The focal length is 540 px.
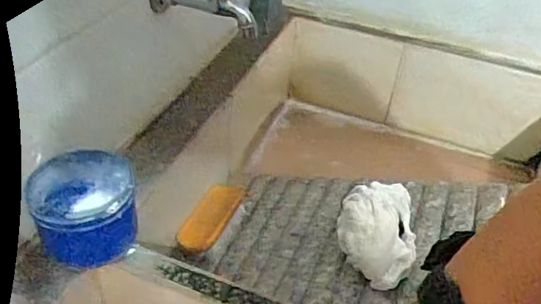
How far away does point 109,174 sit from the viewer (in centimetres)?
55.6

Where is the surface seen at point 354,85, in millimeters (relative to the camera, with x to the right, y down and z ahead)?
(157, -124, 1008)

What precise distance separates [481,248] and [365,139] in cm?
69.5

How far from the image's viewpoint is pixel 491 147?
1.009m

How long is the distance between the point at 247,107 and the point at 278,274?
20.21 inches

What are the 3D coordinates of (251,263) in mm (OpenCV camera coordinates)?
(-25, 145, 696)

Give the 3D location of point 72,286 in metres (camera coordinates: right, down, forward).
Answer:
(-0.195, 0.132, 0.531)

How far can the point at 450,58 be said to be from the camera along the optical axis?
925 mm

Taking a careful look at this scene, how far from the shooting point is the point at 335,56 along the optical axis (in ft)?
3.197

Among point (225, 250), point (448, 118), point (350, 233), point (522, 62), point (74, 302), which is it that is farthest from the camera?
point (448, 118)

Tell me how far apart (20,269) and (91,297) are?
2.85 inches

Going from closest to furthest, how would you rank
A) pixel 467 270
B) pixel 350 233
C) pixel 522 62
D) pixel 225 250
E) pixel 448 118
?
pixel 467 270
pixel 350 233
pixel 225 250
pixel 522 62
pixel 448 118

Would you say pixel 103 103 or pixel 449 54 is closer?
pixel 103 103

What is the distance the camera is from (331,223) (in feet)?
2.390

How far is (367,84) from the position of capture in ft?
3.298

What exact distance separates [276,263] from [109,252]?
22.7cm

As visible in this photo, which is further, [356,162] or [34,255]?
[356,162]

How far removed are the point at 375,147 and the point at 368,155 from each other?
24 millimetres

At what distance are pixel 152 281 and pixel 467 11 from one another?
715mm

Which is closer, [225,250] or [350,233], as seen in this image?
[350,233]

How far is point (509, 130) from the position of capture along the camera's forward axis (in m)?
0.981

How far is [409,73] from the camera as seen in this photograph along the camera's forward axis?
0.971 m

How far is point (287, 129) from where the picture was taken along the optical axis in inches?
38.40
